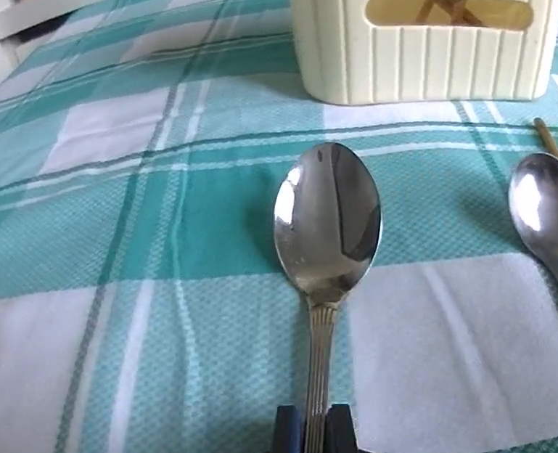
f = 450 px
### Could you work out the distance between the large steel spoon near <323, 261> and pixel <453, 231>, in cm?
I get 5.7 centimetres.

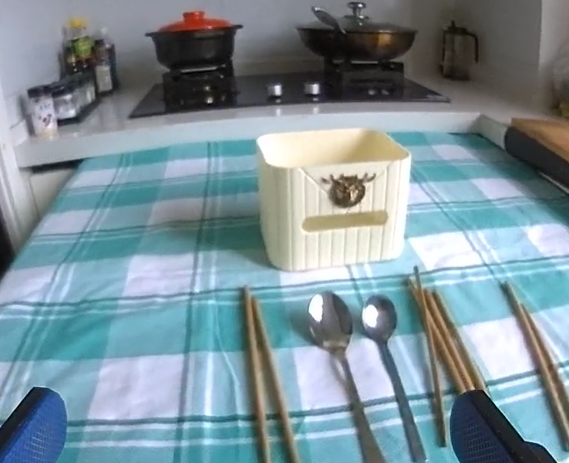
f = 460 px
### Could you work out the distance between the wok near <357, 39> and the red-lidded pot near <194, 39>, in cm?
I get 39.0 centimetres.

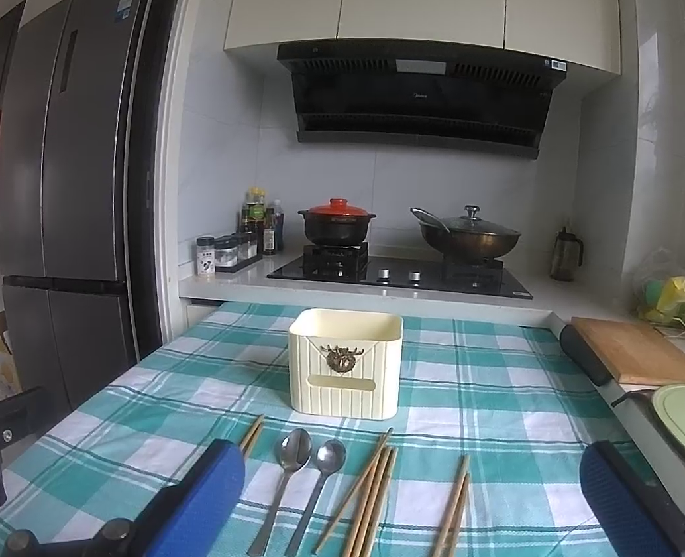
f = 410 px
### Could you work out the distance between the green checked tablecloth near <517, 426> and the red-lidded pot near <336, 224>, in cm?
I get 85.8 centimetres.

